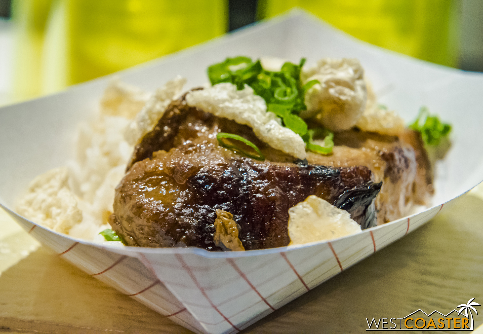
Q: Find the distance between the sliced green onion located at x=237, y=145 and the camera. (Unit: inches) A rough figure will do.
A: 6 inches.
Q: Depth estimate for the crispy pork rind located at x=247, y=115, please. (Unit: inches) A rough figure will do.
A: 6 inches.
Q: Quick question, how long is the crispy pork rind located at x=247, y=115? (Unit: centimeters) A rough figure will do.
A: 3 centimeters.
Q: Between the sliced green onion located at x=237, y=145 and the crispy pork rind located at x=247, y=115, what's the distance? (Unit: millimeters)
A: 8 millimeters.
